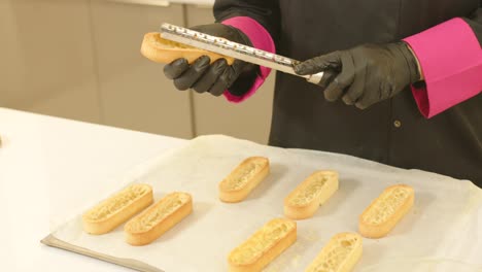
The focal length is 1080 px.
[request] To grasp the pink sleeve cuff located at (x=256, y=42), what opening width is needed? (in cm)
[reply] approx. 8.2 cm
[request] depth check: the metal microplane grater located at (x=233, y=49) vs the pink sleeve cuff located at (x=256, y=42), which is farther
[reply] the pink sleeve cuff
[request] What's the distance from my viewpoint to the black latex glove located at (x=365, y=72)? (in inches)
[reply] approx. 50.4 in
